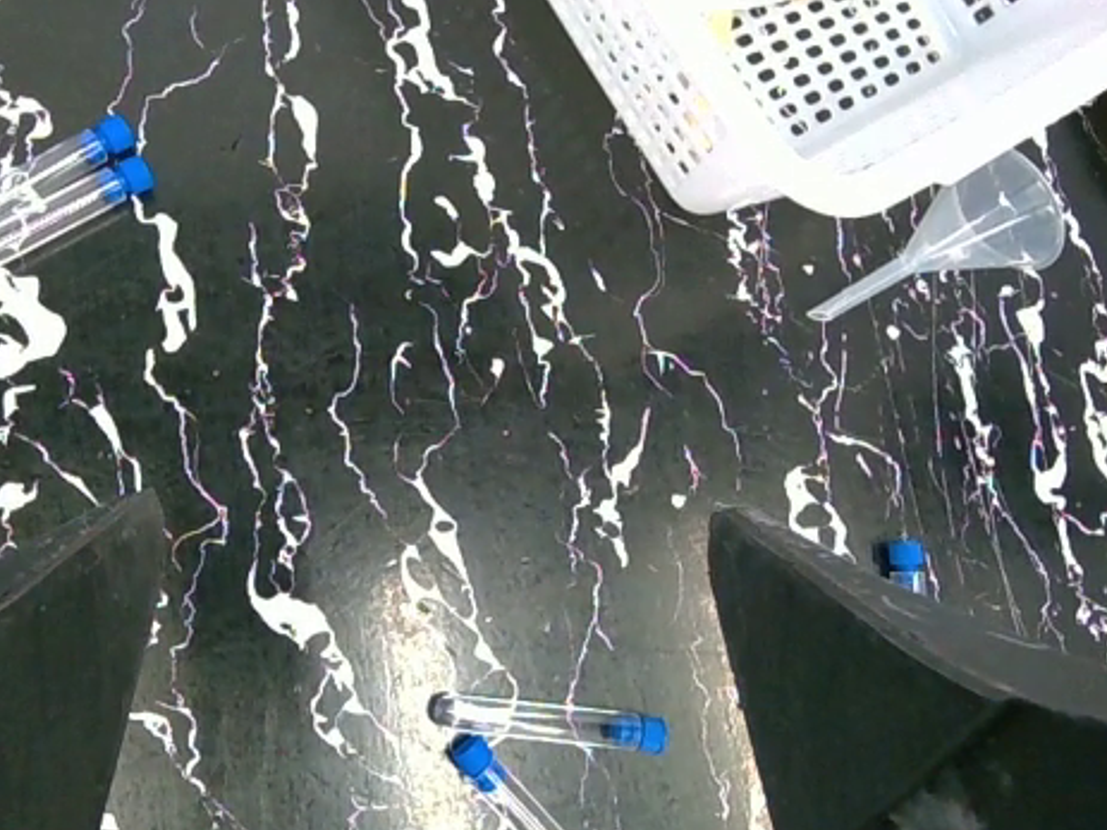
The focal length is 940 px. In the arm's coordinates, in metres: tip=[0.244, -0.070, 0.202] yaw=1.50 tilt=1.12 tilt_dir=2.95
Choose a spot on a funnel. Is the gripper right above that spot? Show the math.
Funnel: at (1000, 218)
Going straight down, the gripper lands at: (309, 581)
Error right in the picture: about 0.279 m
Error up in the picture: about 0.156 m
Picture right, in the arm's axes = (cos(yaw), sin(yaw)) = (cos(1.50), sin(1.50)) = (0.071, 0.997)
Picture up, in the arm's axes = (-sin(yaw), cos(yaw)) = (-0.997, 0.071)
Move = error right * picture right + error up * picture up = 0.279 * (0.071, 0.997) + 0.156 * (-0.997, 0.071) = (-0.136, 0.289) m
New position = tip + move = (0.244, -0.070) + (-0.136, 0.289) = (0.108, 0.219) m
Length of the move = sqrt((-0.136)^2 + 0.289^2) = 0.319 m
Lined up (within 0.02 m)? 0.319 >= 0.02, so no
